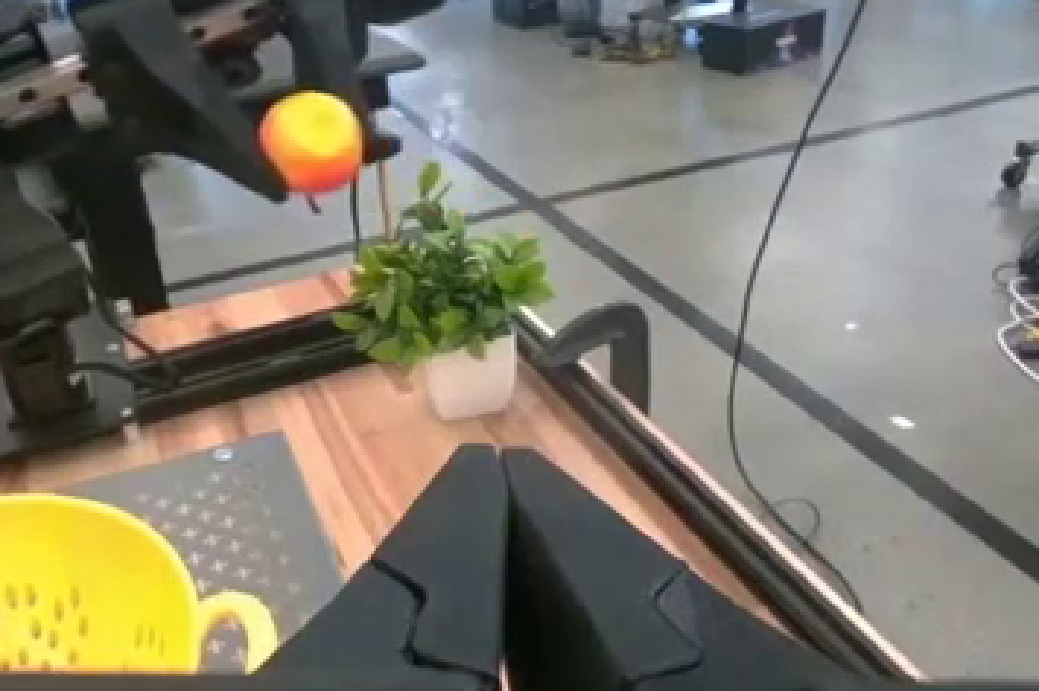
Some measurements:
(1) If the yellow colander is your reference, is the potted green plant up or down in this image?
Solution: Up.
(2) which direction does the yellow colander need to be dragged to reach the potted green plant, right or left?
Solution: Right.
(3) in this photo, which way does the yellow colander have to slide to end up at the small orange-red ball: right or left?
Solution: Right.
